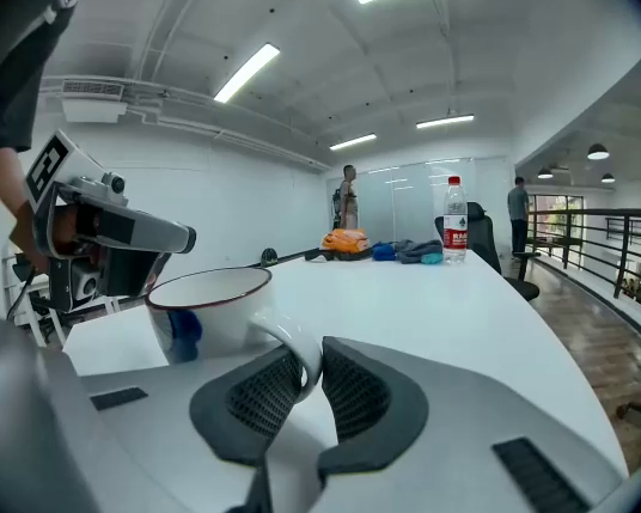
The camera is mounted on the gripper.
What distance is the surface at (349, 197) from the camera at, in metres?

3.044 metres

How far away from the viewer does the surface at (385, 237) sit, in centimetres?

508.1 centimetres

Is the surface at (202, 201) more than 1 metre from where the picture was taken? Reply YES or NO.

YES

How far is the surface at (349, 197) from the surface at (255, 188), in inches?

92.8 inches

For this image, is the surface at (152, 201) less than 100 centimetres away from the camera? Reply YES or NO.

NO

